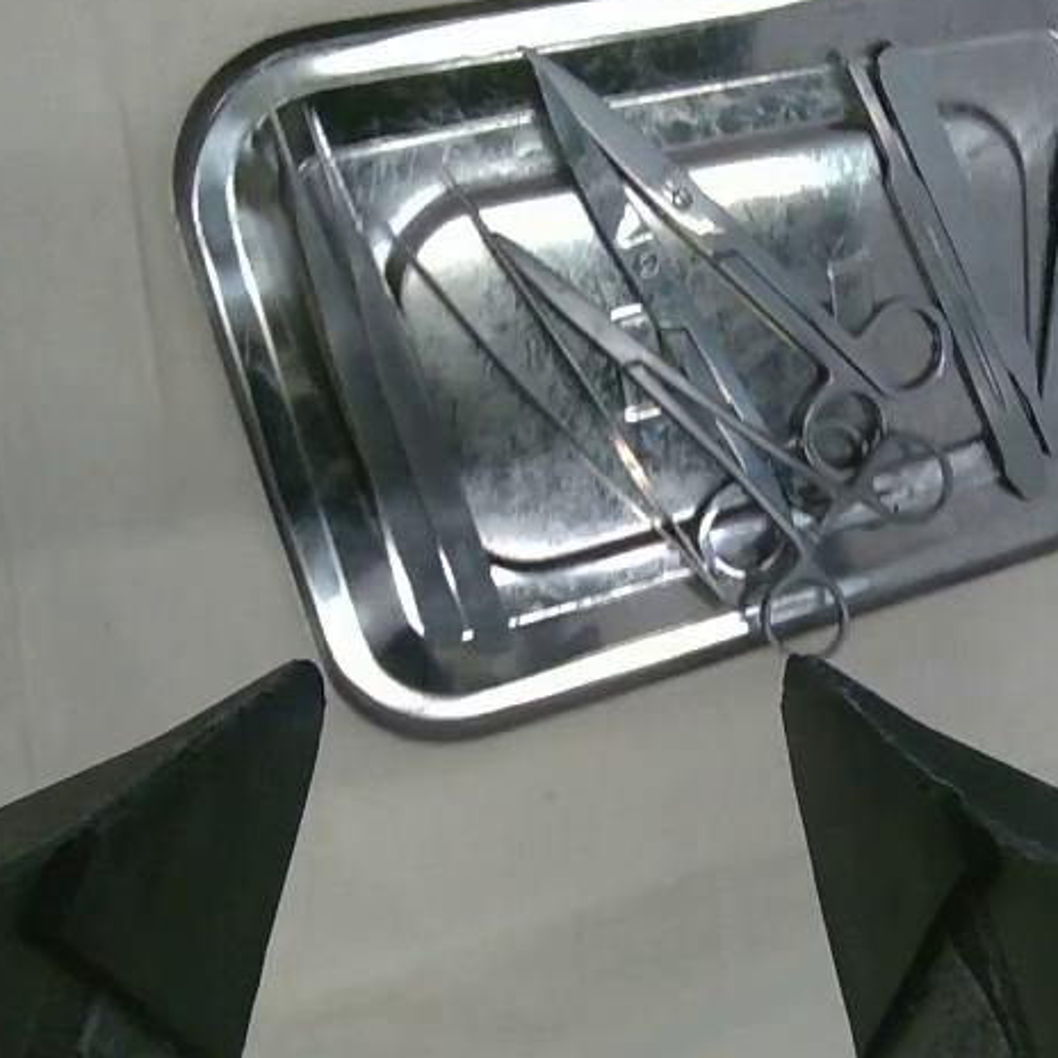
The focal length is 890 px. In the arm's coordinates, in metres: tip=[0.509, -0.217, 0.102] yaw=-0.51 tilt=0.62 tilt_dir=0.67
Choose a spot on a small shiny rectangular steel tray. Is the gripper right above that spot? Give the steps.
Small shiny rectangular steel tray: pixel (712, 62)
Going straight down, the gripper lands at: (481, 535)
Gap right in the picture ~ 0.057 m
Gap up in the picture ~ 0.111 m
Picture right, in the arm's axes = (cos(yaw), sin(yaw)) = (cos(-0.51), sin(-0.51)) = (0.873, -0.488)
Picture up, in the arm's axes = (-sin(yaw), cos(yaw)) = (0.488, 0.873)
Move = gap right * picture right + gap up * picture up = 0.057 * (0.873, -0.488) + 0.111 * (0.488, 0.873) = (0.104, 0.069) m
Target = tip + move = (0.509, -0.217) + (0.104, 0.069) = (0.613, -0.148) m
Distance to move = sqrt(0.104**2 + 0.069**2) = 0.125 m
Lined up (within 0.02 m)? 0.125 >= 0.02, so no
